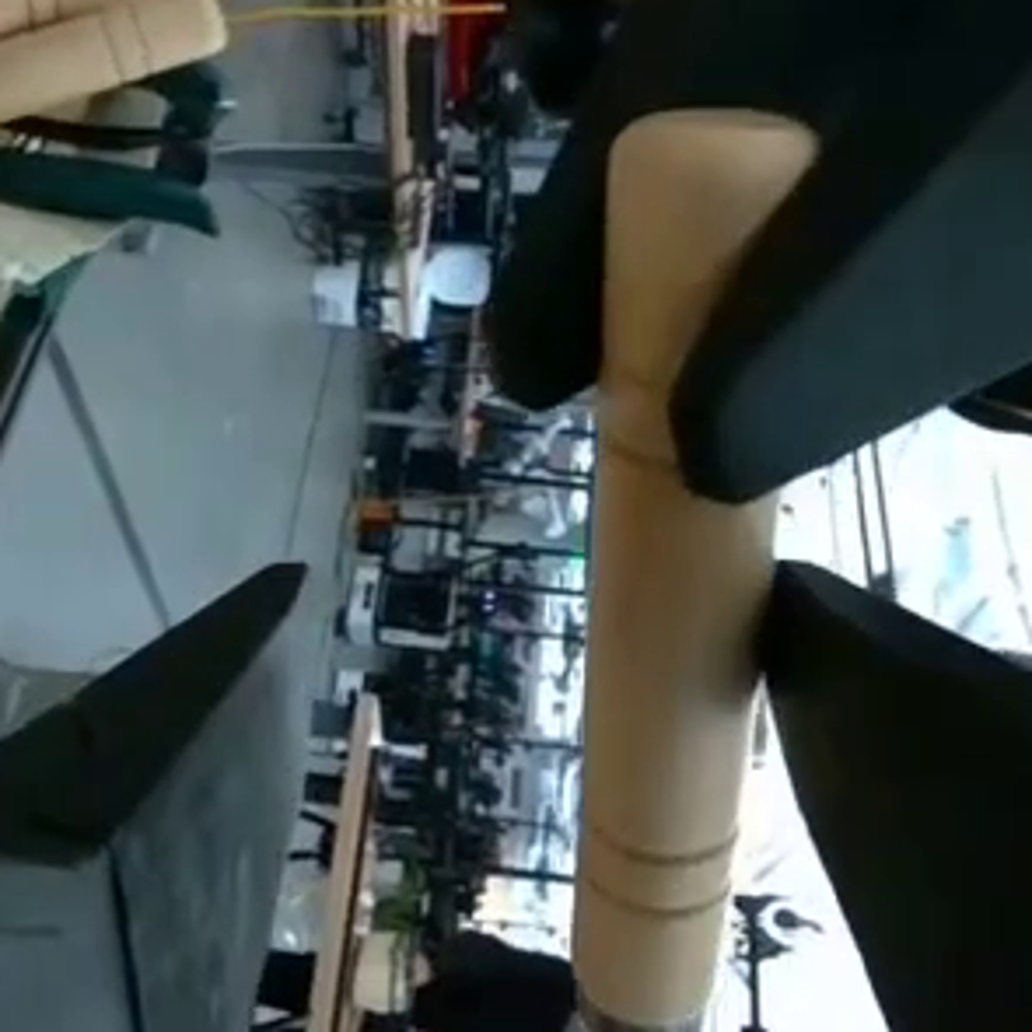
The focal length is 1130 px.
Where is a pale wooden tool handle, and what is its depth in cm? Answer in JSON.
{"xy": [708, 162], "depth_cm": 8.6}
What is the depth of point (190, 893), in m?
0.070
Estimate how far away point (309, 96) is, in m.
4.969
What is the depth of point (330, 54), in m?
5.217
